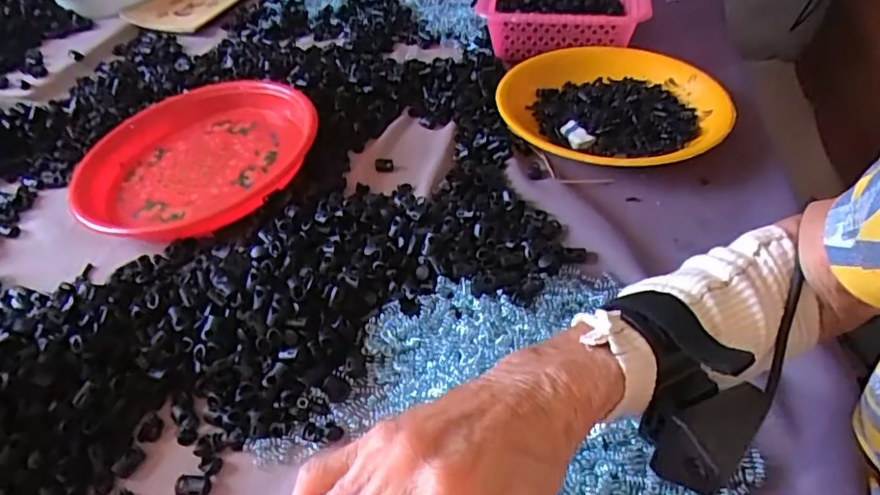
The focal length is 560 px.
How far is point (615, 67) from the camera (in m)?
0.599
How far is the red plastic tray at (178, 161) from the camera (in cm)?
59.2
